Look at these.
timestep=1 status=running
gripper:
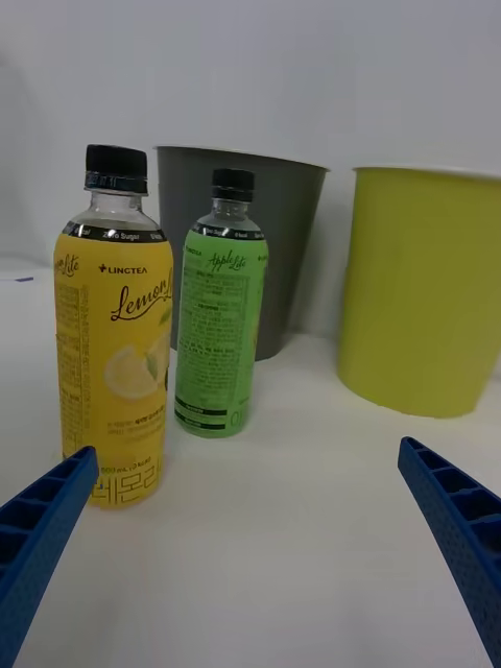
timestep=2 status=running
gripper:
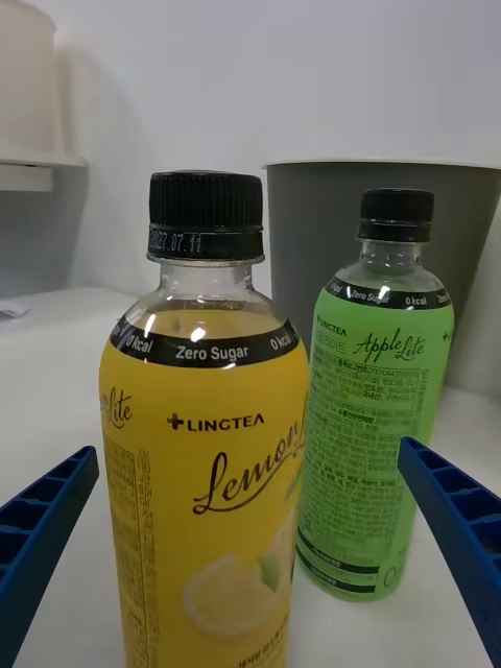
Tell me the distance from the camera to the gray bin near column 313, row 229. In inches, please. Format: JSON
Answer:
{"estimate_in": 12}
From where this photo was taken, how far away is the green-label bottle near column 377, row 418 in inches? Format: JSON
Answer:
{"estimate_in": 7}
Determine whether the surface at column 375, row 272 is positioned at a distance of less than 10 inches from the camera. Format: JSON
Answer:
{"estimate": true}
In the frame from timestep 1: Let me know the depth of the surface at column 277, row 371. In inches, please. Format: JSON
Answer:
{"estimate_in": 19}
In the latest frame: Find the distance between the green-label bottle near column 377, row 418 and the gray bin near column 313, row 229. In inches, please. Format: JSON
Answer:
{"estimate_in": 7}
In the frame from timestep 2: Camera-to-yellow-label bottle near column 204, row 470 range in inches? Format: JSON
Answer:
{"estimate_in": 4}
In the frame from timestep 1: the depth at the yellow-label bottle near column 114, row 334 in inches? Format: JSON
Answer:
{"estimate_in": 8}
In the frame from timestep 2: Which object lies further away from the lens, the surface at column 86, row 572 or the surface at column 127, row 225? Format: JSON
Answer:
{"estimate": "surface at column 127, row 225"}
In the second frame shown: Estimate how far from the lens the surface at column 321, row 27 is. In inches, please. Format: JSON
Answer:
{"estimate_in": 17}
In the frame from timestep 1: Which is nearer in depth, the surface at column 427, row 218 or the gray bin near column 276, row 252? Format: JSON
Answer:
{"estimate": "surface at column 427, row 218"}
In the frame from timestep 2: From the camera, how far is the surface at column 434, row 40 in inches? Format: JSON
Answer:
{"estimate_in": 15}
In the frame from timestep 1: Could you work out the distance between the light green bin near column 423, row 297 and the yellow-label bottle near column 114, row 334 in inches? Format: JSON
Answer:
{"estimate_in": 11}
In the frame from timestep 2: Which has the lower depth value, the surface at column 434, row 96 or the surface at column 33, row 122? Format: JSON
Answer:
{"estimate": "surface at column 434, row 96"}
